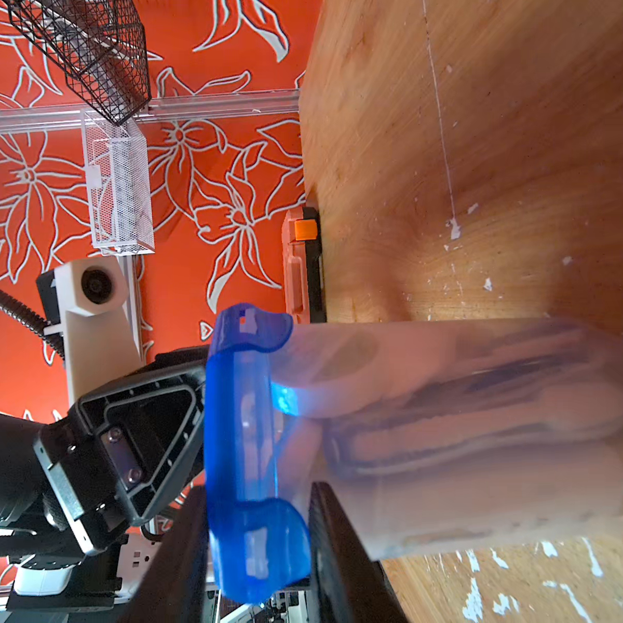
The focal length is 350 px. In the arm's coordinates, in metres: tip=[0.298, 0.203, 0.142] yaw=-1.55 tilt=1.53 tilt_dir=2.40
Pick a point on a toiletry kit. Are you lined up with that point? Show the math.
Toiletry kit: pixel (476, 427)
Going straight down, the gripper lands at: (289, 501)
Gap right in the picture ≈ -0.015 m (as if seen from straight overhead; perspective puts the point's pixel right of the landing spot)
Gap up in the picture ≈ -0.007 m (as if seen from straight overhead; perspective puts the point's pixel above the landing spot)
Picture right, in the arm's axes = (cos(yaw), sin(yaw)) = (cos(-1.55), sin(-1.55)) = (0.021, -1.000)
Picture up, in the arm's axes = (-sin(yaw), cos(yaw)) = (1.000, 0.021)
Move = gap right * picture right + gap up * picture up = -0.015 * (0.021, -1.000) + (-0.007) * (1.000, 0.021) = (-0.007, 0.015) m
New position = tip + move = (0.298, 0.203) + (-0.007, 0.015) = (0.291, 0.218) m
Distance to move = sqrt((-0.007)^2 + 0.015^2) = 0.017 m
Lined up (within 0.02 m)? 0.017 < 0.02, so yes
